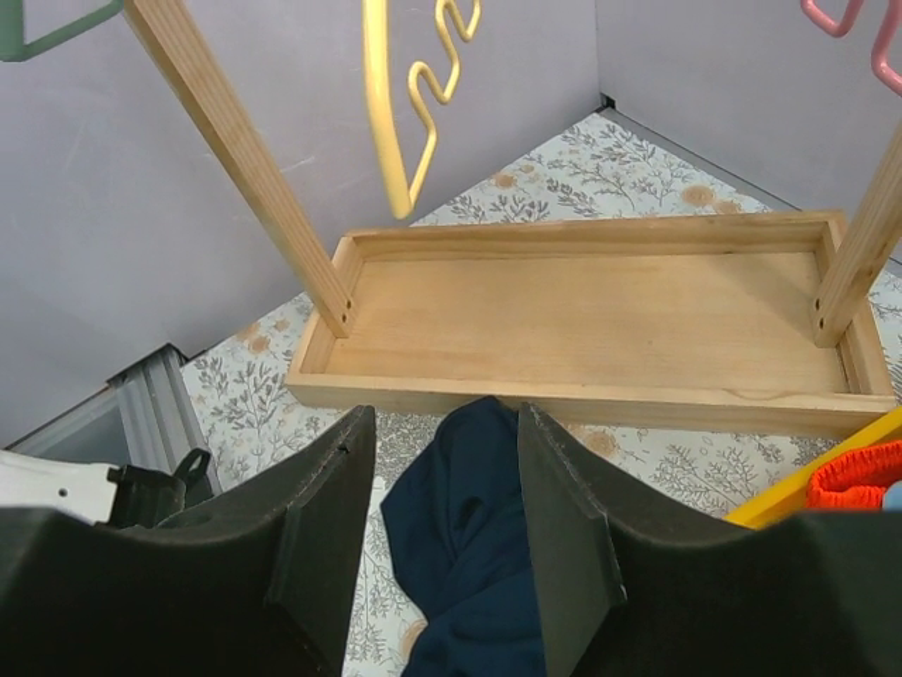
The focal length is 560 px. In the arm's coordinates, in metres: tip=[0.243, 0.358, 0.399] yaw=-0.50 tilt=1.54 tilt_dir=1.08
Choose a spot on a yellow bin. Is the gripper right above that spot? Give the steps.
Yellow bin: pixel (784, 499)
Spot straight below the gripper: (561, 654)
Gap right in the picture ≈ 0.181 m
Gap up in the picture ≈ 0.088 m
Picture right, in the arm's axes = (cos(yaw), sin(yaw)) = (cos(-0.50), sin(-0.50)) = (0.878, -0.479)
Picture up, in the arm's axes = (-sin(yaw), cos(yaw)) = (0.479, 0.878)
Move = gap right × picture right + gap up × picture up = 0.181 × (0.878, -0.479) + 0.088 × (0.479, 0.878) = (0.201, -0.009) m
Goal = tip + move = (0.243, 0.358) + (0.201, -0.009) = (0.444, 0.349) m
Distance to move = √(0.201² + (-0.009)²) = 0.201 m
Lined up (within 0.02 m)? 0.201 ≥ 0.02, so no
